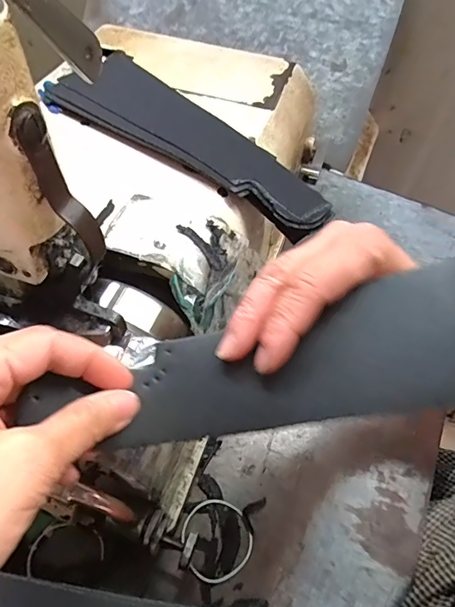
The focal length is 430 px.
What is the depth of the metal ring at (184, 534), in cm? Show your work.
Edges: (216, 499), (216, 584)
True span ≈ 6.4 cm
Span in pixels = 584 - 499 = 85 px
Distance from the camera = focal length * true span / span in pixels = 430 * 6.4 / 85 = 32.4 cm
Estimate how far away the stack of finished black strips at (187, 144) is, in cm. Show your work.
Edges: (64, 75), (326, 223)
True span ≈ 26.4 cm
Span in pixels = sqrt((326 - 64)^2 + (223 - 75)^2) = 301 px
Distance from the camera = focal length * true span / span in pixels = 430 * 26.4 / 301 = 37.7 cm
